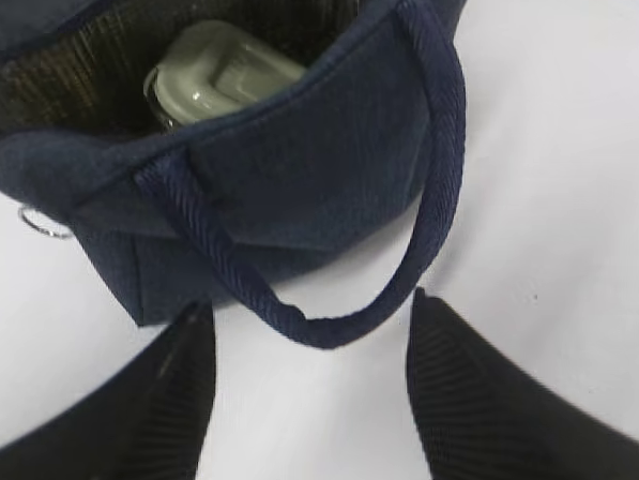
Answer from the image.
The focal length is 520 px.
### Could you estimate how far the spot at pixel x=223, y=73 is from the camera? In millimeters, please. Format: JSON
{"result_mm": 268}

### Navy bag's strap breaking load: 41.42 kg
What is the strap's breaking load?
The strap's breaking load is 41.42 kg.

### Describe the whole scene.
An open navy fabric bag sits on a plain white surface, with its strap handle looping towards the camera. A smooth, pale green object is inside the bag, and a small metal ring sticks out at the left. Two dark gripper fingers reach in from the bottom of the view, on either side of the handle.

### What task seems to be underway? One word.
Grasping

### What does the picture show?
Two dark gripper fingers are near the looped handle of an open navy bag that holds a pale green object.

